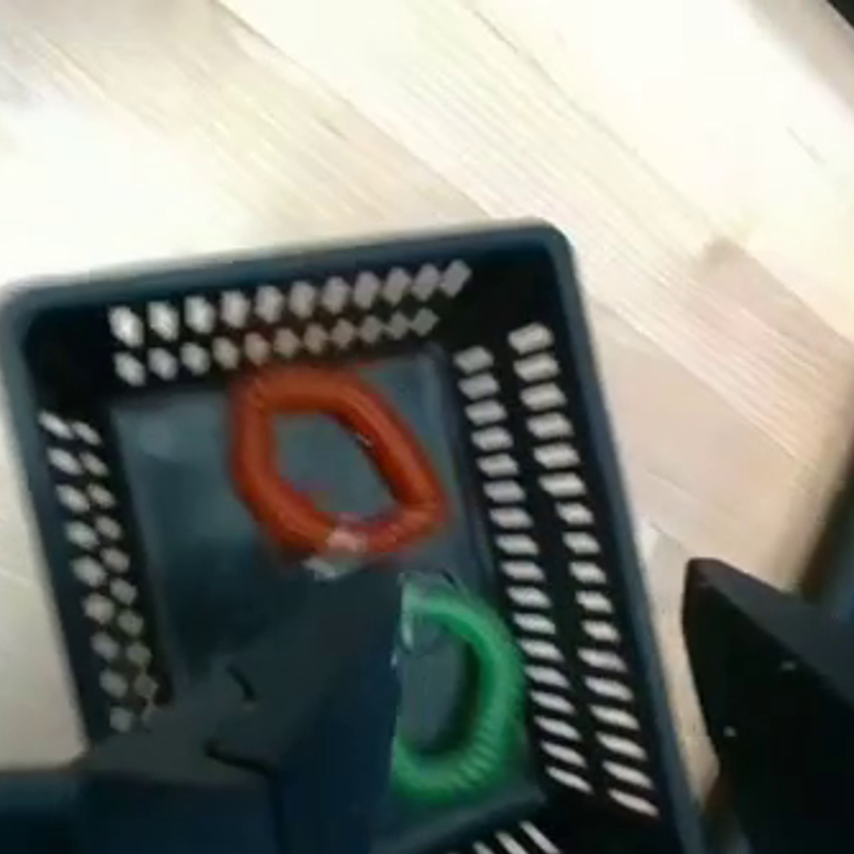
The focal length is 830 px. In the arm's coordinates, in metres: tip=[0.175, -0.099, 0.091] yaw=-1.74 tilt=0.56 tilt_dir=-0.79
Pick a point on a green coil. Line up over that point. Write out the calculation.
Green coil: pixel (453, 776)
Where the gripper would land: (365, 565)
Gap right in the picture ~ 0.021 m
Gap up in the picture ~ -0.051 m
Picture right, in the arm's axes = (cos(yaw), sin(yaw)) = (cos(-1.74), sin(-1.74)) = (-0.168, -0.986)
Picture up, in the arm's axes = (-sin(yaw), cos(yaw)) = (0.986, -0.168)
Move = gap right * picture right + gap up * picture up = 0.021 * (-0.168, -0.986) + (-0.051) * (0.986, -0.168) = (-0.054, -0.012) m
New position = tip + move = (0.175, -0.099) + (-0.054, -0.012) = (0.121, -0.111) m
Distance to move = sqrt((-0.054)**2 + (-0.012)**2) = 0.055 m
Lined up to begin with (within 0.02 m)? 0.055 >= 0.02, so no
